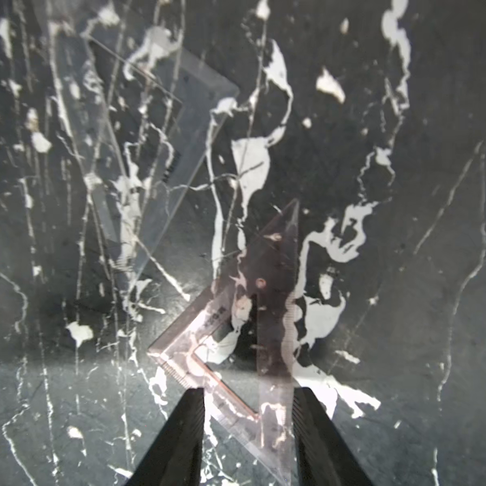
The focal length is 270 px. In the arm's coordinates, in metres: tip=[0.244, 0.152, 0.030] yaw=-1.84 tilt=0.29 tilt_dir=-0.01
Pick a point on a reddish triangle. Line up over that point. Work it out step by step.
Reddish triangle: pixel (272, 303)
Where the gripper would land: (265, 363)
Gap right in the picture ≈ 0.002 m
Gap up in the picture ≈ 0.026 m
Picture right, in the arm's axes = (cos(yaw), sin(yaw)) = (cos(-1.84), sin(-1.84)) = (-0.266, -0.964)
Picture up, in the arm's axes = (-sin(yaw), cos(yaw)) = (0.964, -0.266)
Move = gap right × picture right + gap up × picture up = 0.002 × (-0.266, -0.964) + 0.026 × (0.964, -0.266) = (0.025, -0.009) m
New position = tip + move = (0.244, 0.152) + (0.025, -0.009) = (0.269, 0.143) m
Distance to move = √(0.025² + (-0.009)²) = 0.027 m
Lined up before the move (within 0.02 m)? 0.027 ≥ 0.02, so no
